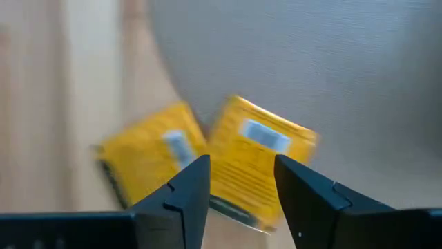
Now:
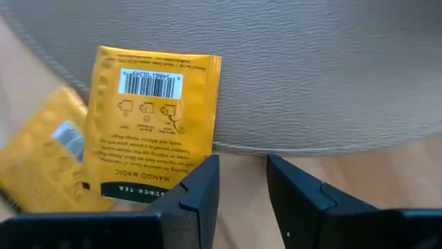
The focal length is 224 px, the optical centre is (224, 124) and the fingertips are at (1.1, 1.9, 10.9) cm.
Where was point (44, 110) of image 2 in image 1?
[165, 116]
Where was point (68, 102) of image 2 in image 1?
[183, 117]
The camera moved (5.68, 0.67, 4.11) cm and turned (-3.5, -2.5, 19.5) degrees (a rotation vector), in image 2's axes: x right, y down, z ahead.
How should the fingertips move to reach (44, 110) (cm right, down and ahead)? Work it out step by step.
In image 1: (165, 116)
Lens distortion: small
Without the rotation = (165, 116) rotated by (3.5, 2.5, -19.5) degrees = (174, 121)
Parallax in x = 174 - 44 = 130 px
Pixels from centre = 174 - 224 = -50 px
Depth = (focal length * move right - pixels from centre * move ahead) / parallax = (224 * 5.68 - (-50) * 4.11) / 130 = (1272.32 - (-205.5)) / 130 = 1477.82 / 130 = 11.4 cm
Right of the camera = (x - centre x) * depth / focal length = (44 - 224) * 11.4 / 224 = -9.2 cm
Down from the camera = (y - centre y) * depth / focal length = (110 - 124) * 11.4 / 224 = -0.7 cm
Offset = (right, down, depth) - fingertips = (-9.2, -0.7, 11.4) - (1.1, 1.9, 10.9) = (-10.3, -2.6, 0.5) cm
Is that point where the fingertips would close? no
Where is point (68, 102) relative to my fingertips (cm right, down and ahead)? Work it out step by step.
In image 1: (183, 117)
Lens distortion: small
Without the rotation = (183, 117) rotated by (3.5, 2.5, -19.5) degrees = (190, 116)
Parallax in x = 190 - 68 = 122 px
Pixels from centre = 190 - 224 = -34 px
Depth = (focal length * move right - pixels from centre * move ahead) / parallax = (224 * 5.68 - (-34) * 4.11) / 122 = (1272.32 - (-139.74)) / 122 = 1412.06 / 122 = 11.6 cm
Right of the camera = (x - centre x) * depth / focal length = (68 - 224) * 11.6 / 224 = -8.1 cm
Down from the camera = (y - centre y) * depth / focal length = (102 - 124) * 11.6 / 224 = -1.1 cm
Offset = (right, down, depth) - fingertips = (-8.1, -1.1, 11.6) - (1.1, 1.9, 10.9) = (-9.2, -3.0, 0.7) cm
Is that point where the fingertips would close? no
